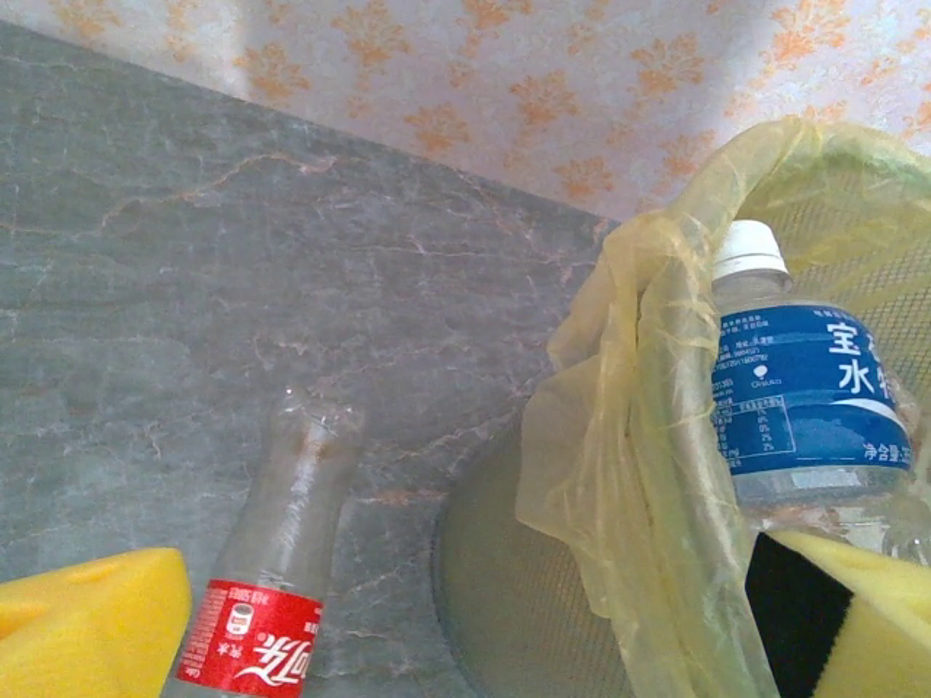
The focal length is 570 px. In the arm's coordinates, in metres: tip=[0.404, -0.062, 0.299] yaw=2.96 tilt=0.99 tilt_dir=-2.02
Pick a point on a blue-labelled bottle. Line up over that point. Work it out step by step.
Blue-labelled bottle: pixel (812, 435)
Where the gripper would land: (297, 622)
Error right in the image ≈ 0.100 m
Error up in the image ≈ 0.036 m
Image right, in the arm's axes = (cos(yaw), sin(yaw)) = (cos(2.96), sin(2.96)) = (-0.984, 0.181)
Image up, in the arm's axes = (-sin(yaw), cos(yaw)) = (-0.181, -0.984)
Move = error right × image right + error up × image up = 0.100 × (-0.984, 0.181) + 0.036 × (-0.181, -0.984) = (-0.105, -0.017) m
Target = tip + move = (0.404, -0.062) + (-0.105, -0.017) = (0.299, -0.079) m
Length of the move = √((-0.105)² + (-0.017)²) = 0.106 m
Lined up to begin with (within 0.02 m)? 0.106 ≥ 0.02, so no
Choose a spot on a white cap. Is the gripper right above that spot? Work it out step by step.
White cap: pixel (751, 247)
Where the gripper would land: (297, 622)
Error right in the image ≈ 0.110 m
Error up in the image ≈ 0.106 m
Image right, in the arm's axes = (cos(yaw), sin(yaw)) = (cos(2.96), sin(2.96)) = (-0.984, 0.181)
Image up, in the arm's axes = (-sin(yaw), cos(yaw)) = (-0.181, -0.984)
Move = error right × image right + error up × image up = 0.110 × (-0.984, 0.181) + 0.106 × (-0.181, -0.984) = (-0.127, -0.084) m
Target = tip + move = (0.404, -0.062) + (-0.127, -0.084) = (0.277, -0.146) m
Length of the move = √((-0.127)² + (-0.084)²) = 0.152 m
Lined up (within 0.02 m)? 0.152 ≥ 0.02, so no
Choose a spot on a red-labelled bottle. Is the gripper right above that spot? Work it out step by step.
Red-labelled bottle: pixel (248, 646)
Where the gripper would land: (297, 622)
Error right in the image ≈ -0.021 m
Error up in the image ≈ -0.011 m
Image right, in the arm's axes = (cos(yaw), sin(yaw)) = (cos(2.96), sin(2.96)) = (-0.984, 0.181)
Image up, in the arm's axes = (-sin(yaw), cos(yaw)) = (-0.181, -0.984)
Move = error right × image right + error up × image up = -0.021 × (-0.984, 0.181) + (-0.011) × (-0.181, -0.984) = (0.023, 0.007) m
Target = tip + move = (0.404, -0.062) + (0.023, 0.007) = (0.427, -0.055) m
Length of the move = √(0.023² + 0.007²) = 0.024 m
Lined up (within 0.02 m)? 0.024 ≥ 0.02, so no
